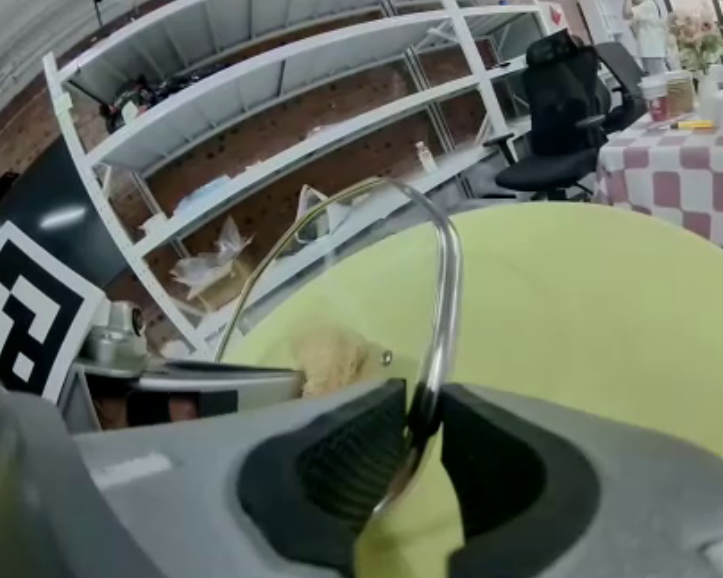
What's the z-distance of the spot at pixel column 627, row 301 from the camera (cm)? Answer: 14
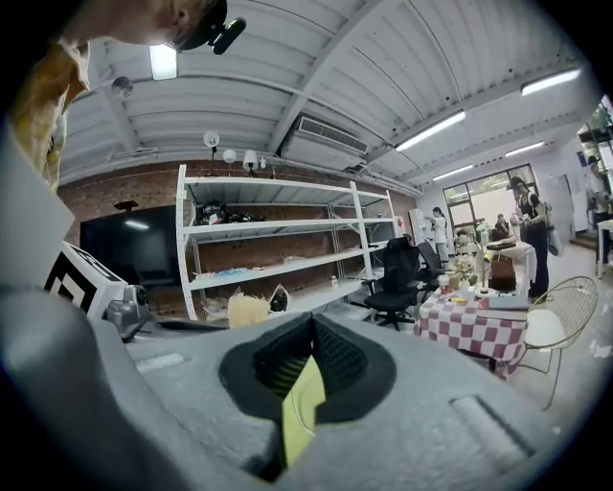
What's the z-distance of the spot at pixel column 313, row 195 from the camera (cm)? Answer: 190
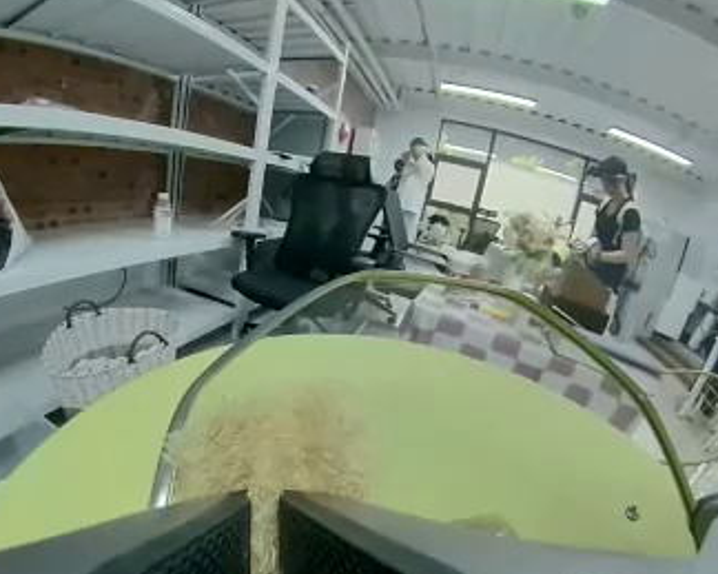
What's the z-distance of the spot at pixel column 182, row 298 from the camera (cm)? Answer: 173
